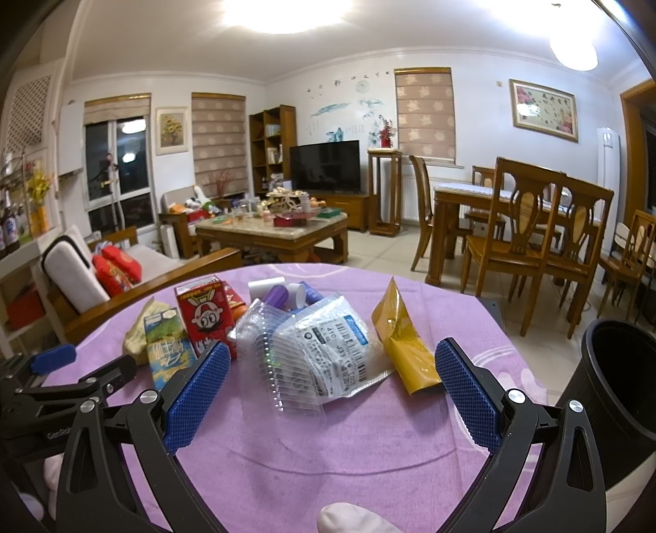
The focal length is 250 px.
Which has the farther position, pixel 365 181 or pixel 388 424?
pixel 365 181

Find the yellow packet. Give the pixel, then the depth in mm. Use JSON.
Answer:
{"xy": [403, 349], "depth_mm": 202}

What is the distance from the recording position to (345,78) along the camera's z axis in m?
3.053

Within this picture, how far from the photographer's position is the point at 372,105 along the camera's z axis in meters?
3.054

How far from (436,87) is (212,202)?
349.2 cm

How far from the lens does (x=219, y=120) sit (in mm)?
3360

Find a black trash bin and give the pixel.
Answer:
(622, 393)

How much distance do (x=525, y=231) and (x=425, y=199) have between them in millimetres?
1048

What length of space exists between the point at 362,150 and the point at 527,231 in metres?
2.861

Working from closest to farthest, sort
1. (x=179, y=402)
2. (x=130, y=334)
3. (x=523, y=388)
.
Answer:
1. (x=179, y=402)
2. (x=523, y=388)
3. (x=130, y=334)

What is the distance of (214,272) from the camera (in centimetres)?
100.9

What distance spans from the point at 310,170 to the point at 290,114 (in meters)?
1.175

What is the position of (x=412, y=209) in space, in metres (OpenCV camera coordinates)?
(1.173, -0.909, 3.362)

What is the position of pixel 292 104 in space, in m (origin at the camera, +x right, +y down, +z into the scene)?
(-0.636, -2.965, 3.685)

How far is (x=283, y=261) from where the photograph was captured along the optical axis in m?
1.812

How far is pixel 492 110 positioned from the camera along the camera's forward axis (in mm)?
2220

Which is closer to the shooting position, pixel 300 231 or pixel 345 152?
pixel 300 231

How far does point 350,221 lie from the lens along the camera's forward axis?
3.376 m

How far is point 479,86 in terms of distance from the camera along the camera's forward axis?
215.5cm

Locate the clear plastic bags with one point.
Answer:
[311, 361]
